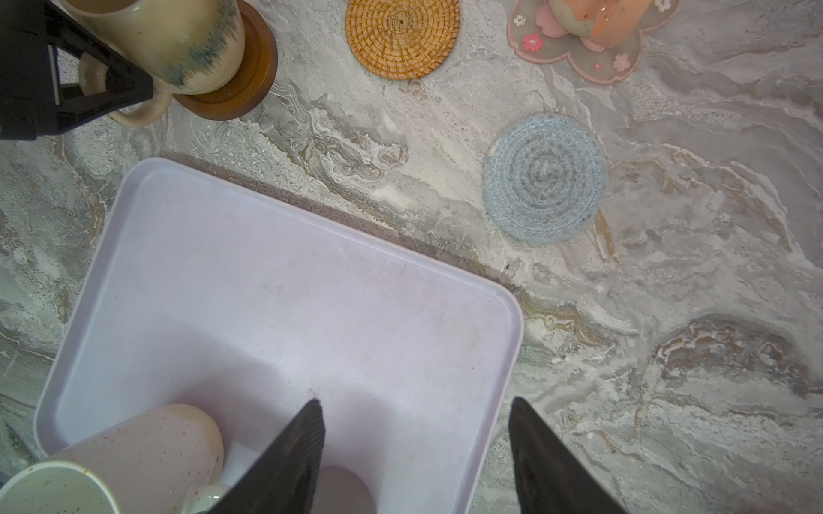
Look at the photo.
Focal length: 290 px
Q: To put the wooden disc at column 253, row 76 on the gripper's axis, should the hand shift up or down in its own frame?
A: up
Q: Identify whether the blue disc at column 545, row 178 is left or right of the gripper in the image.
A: right
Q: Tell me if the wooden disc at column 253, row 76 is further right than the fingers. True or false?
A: false
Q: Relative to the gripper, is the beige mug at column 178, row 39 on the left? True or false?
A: true
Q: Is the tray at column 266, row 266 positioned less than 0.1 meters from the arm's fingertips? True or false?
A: false
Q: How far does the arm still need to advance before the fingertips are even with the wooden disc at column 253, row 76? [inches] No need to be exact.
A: 10 inches
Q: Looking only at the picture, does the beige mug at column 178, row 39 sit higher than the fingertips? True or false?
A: true
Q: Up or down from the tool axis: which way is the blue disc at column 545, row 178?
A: up
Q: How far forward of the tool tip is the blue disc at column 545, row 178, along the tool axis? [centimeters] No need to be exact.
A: 19 centimeters
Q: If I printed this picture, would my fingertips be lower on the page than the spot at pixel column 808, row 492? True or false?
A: false
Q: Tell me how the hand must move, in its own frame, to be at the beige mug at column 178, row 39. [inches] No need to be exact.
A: 6 inches left, then 5 inches up, then 7 inches forward
